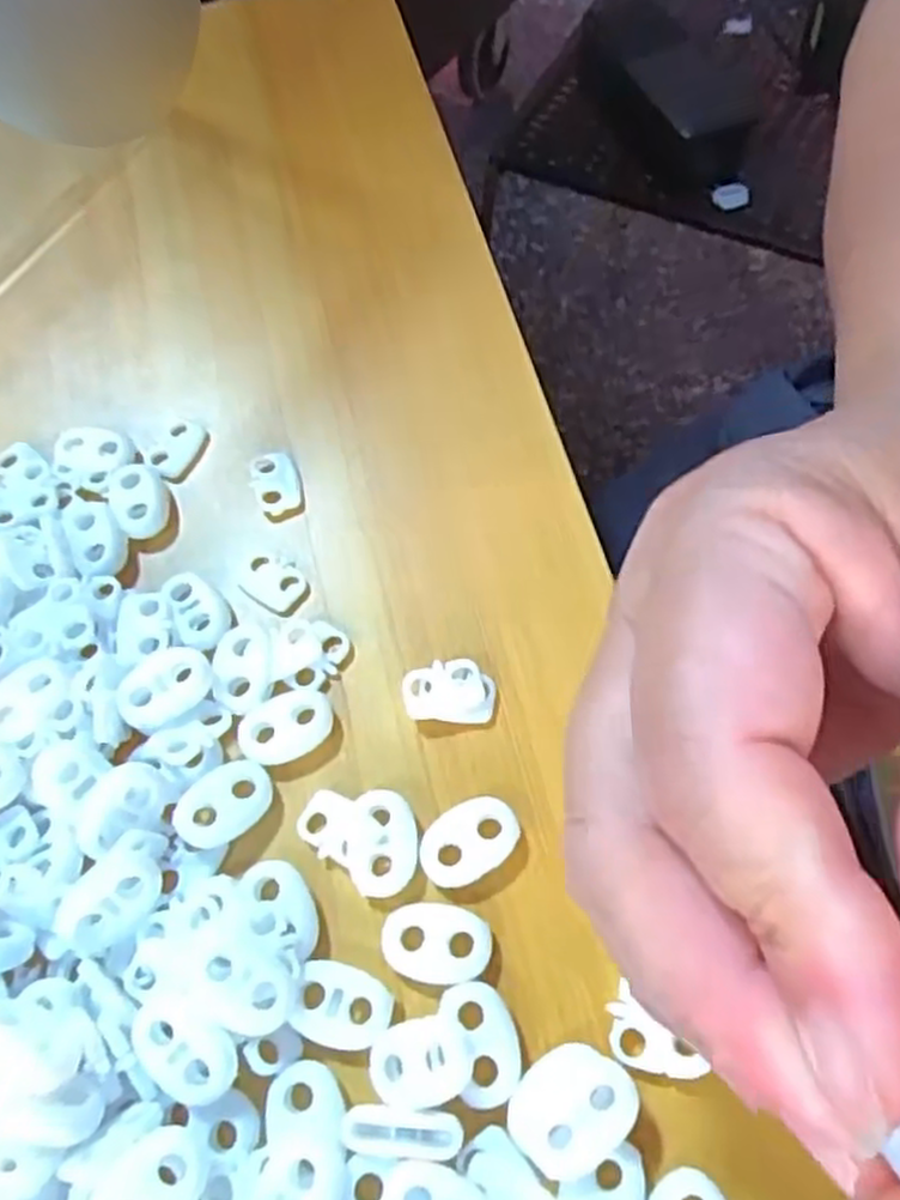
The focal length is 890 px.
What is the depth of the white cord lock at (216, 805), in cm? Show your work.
Edges: (180, 839), (268, 773)
Physical span ≈ 2.4 cm
Span in pixels = sqrt((268 - 180)^2 + (839 - 773)^2) = 110 px
Distance = focal length * physical span / span in pixels = 890 * 2.4 / 110 = 19.4 cm
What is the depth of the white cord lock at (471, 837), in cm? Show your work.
Edges: (424, 873), (514, 812)
Physical span ≈ 2.4 cm
Span in pixels = sqrt((514 - 424)^2 + (873 - 812)^2) = 109 px
Distance = focal length * physical span / span in pixels = 890 * 2.4 / 109 = 19.6 cm
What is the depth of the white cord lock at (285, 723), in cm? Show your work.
Edges: (240, 750), (331, 705)
Physical span ≈ 2.4 cm
Span in pixels = sqrt((331 - 240)^2 + (750 - 705)^2) = 102 px
Distance = focal length * physical span / span in pixels = 890 * 2.4 / 102 = 20.9 cm
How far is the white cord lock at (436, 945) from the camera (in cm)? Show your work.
Edges: (380, 944), (493, 944)
Physical span ≈ 2.3 cm
Span in pixels = 493 - 380 = 113 px
Distance = focal length * physical span / span in pixels = 890 * 2.3 / 113 = 18.1 cm
